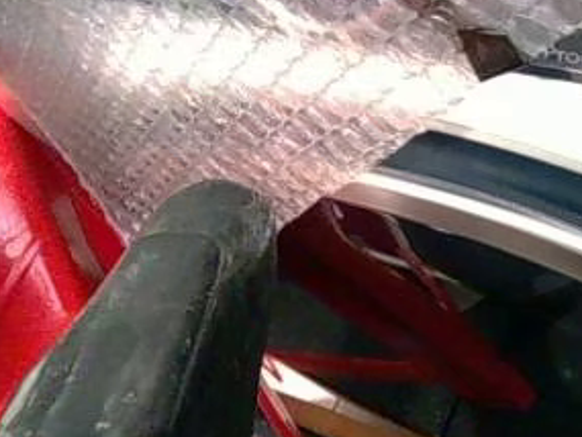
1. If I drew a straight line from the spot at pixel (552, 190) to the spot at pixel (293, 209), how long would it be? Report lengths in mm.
79 millimetres
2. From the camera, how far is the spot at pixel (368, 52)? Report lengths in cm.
I'd estimate 15.3 centimetres.
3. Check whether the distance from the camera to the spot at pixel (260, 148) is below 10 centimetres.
no
